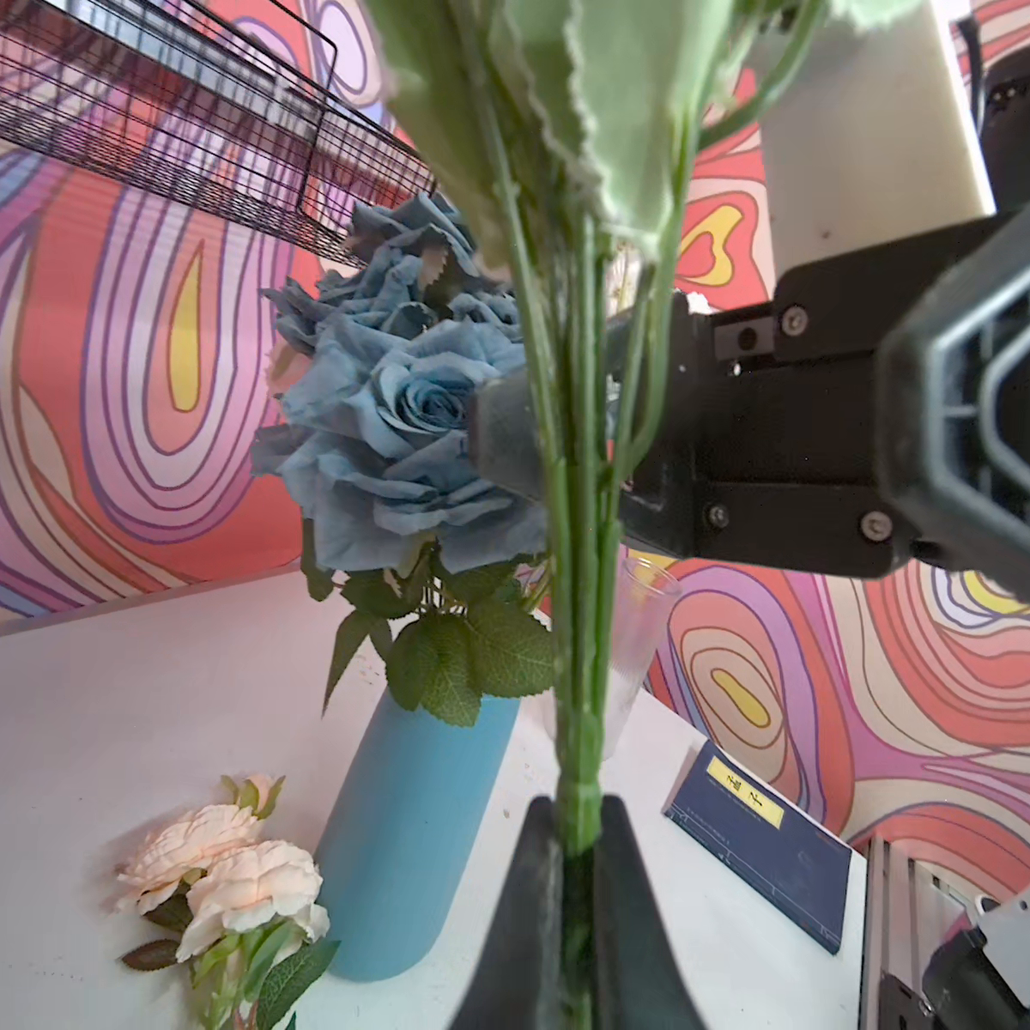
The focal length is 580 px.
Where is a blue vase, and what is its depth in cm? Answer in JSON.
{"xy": [396, 845], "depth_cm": 34.9}
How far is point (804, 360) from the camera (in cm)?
13.5
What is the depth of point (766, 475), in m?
0.15
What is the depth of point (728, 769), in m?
0.68
